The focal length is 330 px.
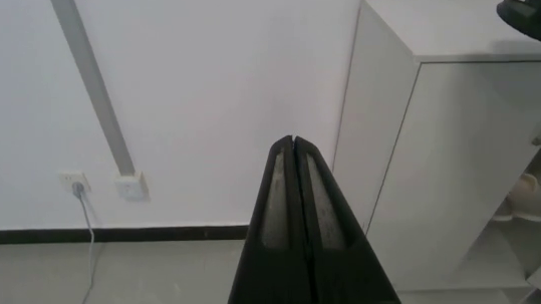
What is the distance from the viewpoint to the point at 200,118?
0.827 metres

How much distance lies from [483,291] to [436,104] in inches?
32.85

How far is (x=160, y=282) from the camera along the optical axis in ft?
3.376

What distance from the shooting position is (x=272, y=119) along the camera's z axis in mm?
837

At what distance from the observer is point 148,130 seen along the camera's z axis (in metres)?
0.844

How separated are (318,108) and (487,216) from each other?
429 millimetres

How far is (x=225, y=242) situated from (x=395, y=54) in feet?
2.805

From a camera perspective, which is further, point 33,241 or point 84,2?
point 33,241

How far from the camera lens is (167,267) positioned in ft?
3.492

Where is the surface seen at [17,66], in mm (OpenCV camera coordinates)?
(-564, -190, 727)

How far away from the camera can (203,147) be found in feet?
2.913

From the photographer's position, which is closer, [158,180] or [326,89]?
[326,89]

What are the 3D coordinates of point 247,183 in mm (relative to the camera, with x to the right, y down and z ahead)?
(-70, 93, 982)

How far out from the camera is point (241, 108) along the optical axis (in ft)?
2.668

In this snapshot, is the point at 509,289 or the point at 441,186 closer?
the point at 441,186

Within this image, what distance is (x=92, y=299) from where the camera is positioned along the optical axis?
99.6cm

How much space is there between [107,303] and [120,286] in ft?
0.192

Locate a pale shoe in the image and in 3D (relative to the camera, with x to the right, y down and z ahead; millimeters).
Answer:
(524, 199), at (625, 117, 810)
